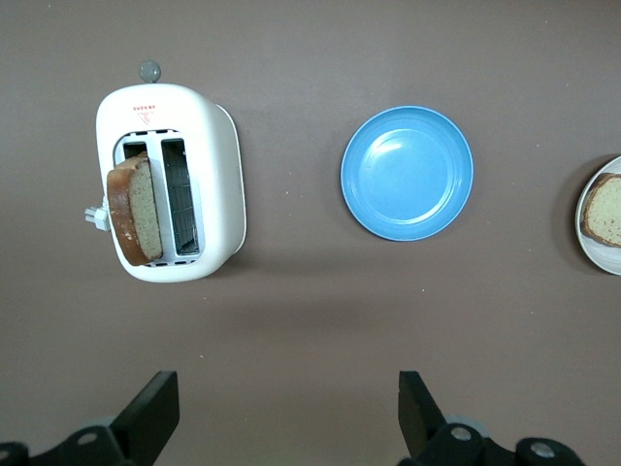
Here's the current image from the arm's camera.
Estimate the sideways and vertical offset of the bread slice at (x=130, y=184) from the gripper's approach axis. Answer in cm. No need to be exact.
16 to the left, 9 up
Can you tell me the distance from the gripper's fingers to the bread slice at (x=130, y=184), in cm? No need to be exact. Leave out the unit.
27
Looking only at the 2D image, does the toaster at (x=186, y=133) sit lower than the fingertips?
no
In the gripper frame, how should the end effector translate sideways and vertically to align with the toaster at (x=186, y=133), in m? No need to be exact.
0.13 to the left, 0.15 up
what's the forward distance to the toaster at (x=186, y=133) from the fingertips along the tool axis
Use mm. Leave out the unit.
255
